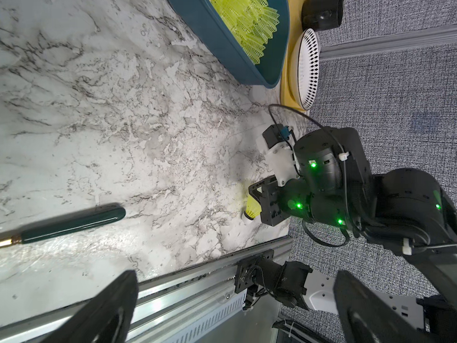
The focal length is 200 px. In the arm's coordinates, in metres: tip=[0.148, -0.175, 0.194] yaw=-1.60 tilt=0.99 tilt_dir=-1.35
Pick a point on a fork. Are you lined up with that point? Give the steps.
Fork: at (70, 224)
Where the gripper would land if it went straight down: (74, 192)
Gap right in the image ~ -0.010 m
Gap up in the image ~ -0.024 m
Image right, in the arm's axes = (cos(yaw), sin(yaw)) = (cos(-1.60), sin(-1.60)) = (-0.029, -1.000)
Image up, in the arm's axes = (-sin(yaw), cos(yaw)) = (1.000, -0.029)
Move = gap right * image right + gap up * image up = -0.010 * (-0.029, -1.000) + (-0.024) * (1.000, -0.029) = (-0.024, 0.011) m
Target = tip + move = (0.148, -0.175) + (-0.024, 0.011) = (0.124, -0.164) m
Distance to move = sqrt((-0.024)**2 + 0.011**2) = 0.026 m
Lined up (within 0.02 m)? 0.026 >= 0.02, so no
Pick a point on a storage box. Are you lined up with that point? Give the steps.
Storage box: at (218, 45)
Where the gripper would land if it went straight down: (74, 192)
Gap right in the image ~ 0.183 m
Gap up in the image ~ 0.150 m
Image right, in the arm's axes = (cos(yaw), sin(yaw)) = (cos(-1.60), sin(-1.60)) = (-0.029, -1.000)
Image up, in the arm's axes = (-sin(yaw), cos(yaw)) = (1.000, -0.029)
Move = gap right * image right + gap up * image up = 0.183 * (-0.029, -1.000) + 0.150 * (1.000, -0.029) = (0.145, -0.187) m
Target = tip + move = (0.148, -0.175) + (0.145, -0.187) = (0.293, -0.362) m
Distance to move = sqrt(0.145**2 + (-0.187)**2) = 0.237 m
Lined up (within 0.02 m)? 0.237 >= 0.02, so no
